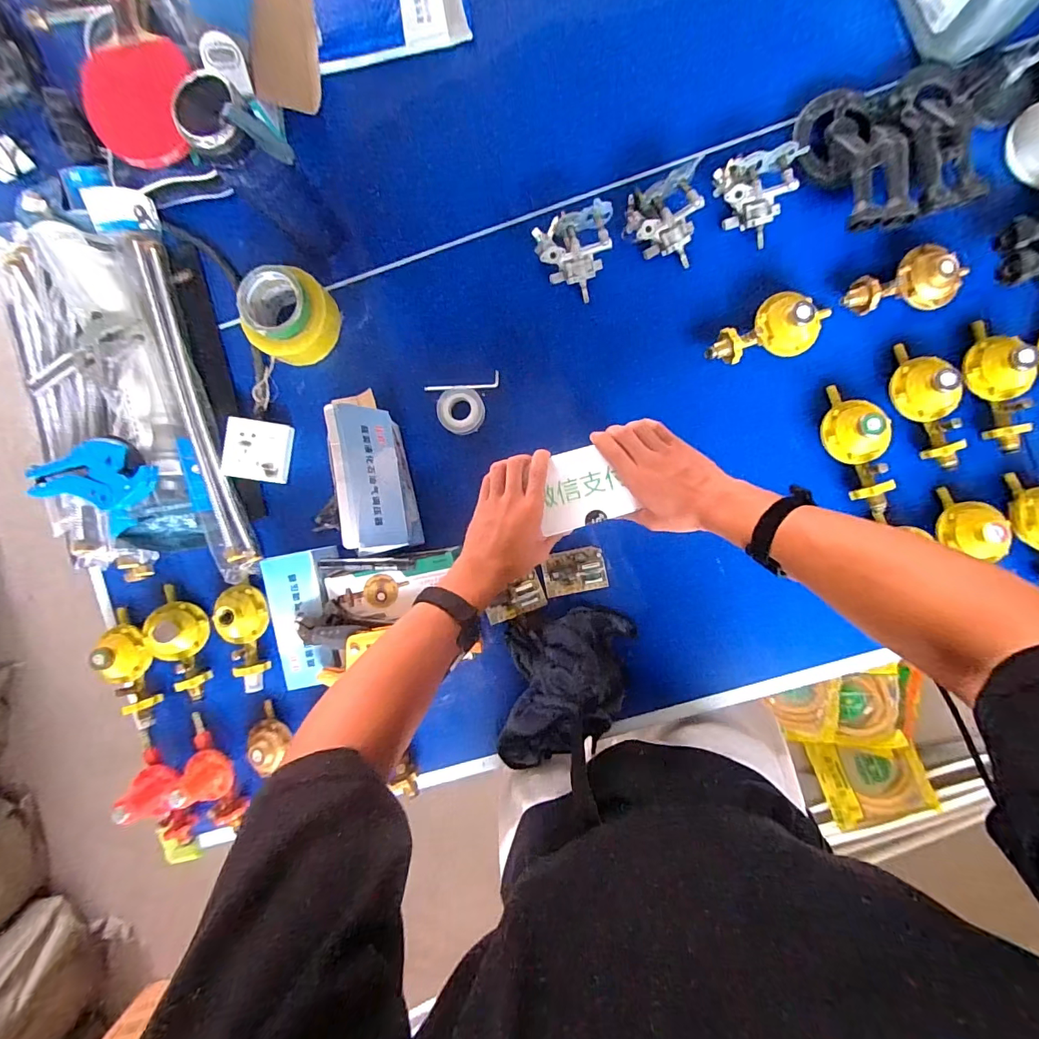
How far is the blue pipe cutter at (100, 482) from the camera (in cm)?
63.8
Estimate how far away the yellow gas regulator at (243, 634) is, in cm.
66.1
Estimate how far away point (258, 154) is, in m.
0.507
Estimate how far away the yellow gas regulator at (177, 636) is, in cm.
66.9
